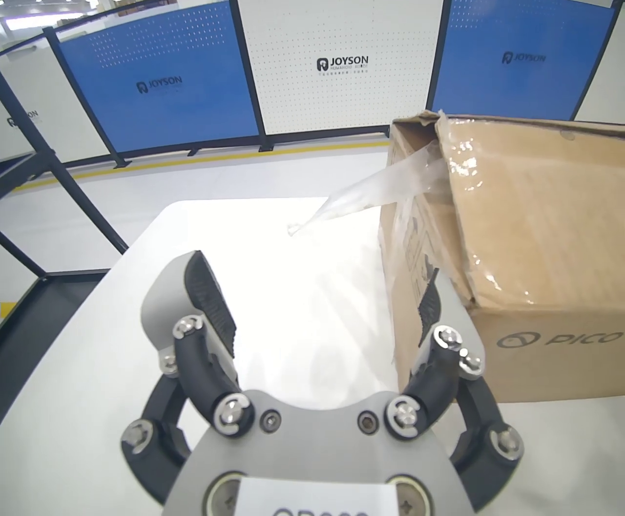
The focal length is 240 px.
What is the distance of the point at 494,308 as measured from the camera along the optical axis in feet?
0.30

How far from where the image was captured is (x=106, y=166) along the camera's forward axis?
2089 millimetres

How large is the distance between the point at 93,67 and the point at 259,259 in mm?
2398

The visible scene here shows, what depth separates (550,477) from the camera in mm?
158

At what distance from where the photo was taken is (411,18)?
157.4 cm

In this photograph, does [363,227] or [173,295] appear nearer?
[173,295]

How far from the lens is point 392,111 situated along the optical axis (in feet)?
6.70

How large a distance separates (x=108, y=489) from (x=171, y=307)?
244 millimetres

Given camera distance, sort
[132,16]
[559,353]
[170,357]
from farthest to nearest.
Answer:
1. [132,16]
2. [559,353]
3. [170,357]

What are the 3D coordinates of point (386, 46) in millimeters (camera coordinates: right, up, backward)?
(519, 1627, -1703)

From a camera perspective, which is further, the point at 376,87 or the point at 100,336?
the point at 376,87

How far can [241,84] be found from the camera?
70.28 inches

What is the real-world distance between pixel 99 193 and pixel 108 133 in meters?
0.53

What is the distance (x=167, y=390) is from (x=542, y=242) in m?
0.17

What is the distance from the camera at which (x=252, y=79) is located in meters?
1.79

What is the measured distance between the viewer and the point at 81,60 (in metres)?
1.48

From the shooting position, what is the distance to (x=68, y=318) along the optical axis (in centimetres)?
55.9

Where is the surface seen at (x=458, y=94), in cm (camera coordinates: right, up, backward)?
(120.9, 142.1, -192.4)

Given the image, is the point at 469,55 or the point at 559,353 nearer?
the point at 559,353

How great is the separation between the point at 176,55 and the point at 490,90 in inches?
100.08

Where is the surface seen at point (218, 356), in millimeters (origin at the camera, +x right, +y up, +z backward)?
(-37, -36, -84)

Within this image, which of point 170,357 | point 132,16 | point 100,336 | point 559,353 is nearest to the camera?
point 170,357

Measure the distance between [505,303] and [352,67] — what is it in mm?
2303
